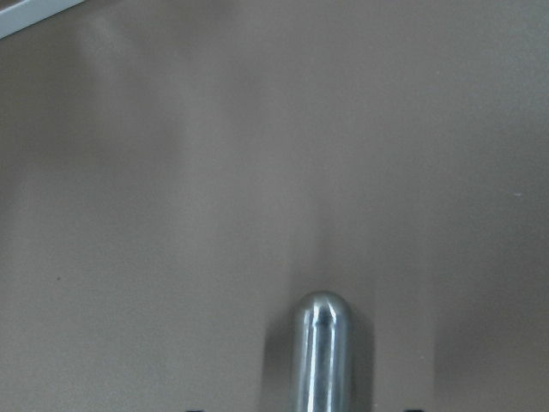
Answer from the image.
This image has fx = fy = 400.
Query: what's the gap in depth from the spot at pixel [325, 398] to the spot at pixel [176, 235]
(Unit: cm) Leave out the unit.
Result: 2.5
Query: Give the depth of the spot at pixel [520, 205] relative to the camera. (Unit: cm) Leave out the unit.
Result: 17.7
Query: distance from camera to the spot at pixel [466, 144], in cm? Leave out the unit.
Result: 18.2
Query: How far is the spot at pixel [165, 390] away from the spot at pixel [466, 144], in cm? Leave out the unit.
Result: 17.6
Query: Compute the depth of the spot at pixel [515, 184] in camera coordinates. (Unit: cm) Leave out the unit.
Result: 17.8
